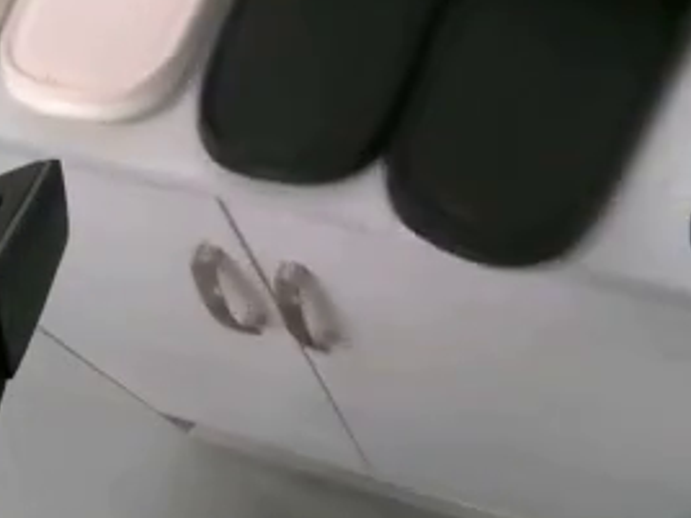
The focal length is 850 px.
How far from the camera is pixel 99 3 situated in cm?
40.3

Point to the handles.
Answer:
(292, 307)

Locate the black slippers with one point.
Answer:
[488, 1]

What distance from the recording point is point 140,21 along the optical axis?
1.290 ft

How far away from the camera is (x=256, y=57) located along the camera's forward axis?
0.395m

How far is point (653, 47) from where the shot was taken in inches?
14.36

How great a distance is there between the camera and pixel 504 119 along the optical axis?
0.364 metres

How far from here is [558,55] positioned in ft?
1.212

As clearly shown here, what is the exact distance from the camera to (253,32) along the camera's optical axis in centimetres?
40.0

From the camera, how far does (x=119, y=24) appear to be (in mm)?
395

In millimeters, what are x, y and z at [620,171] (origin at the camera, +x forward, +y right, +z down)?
(362, 118, -38)
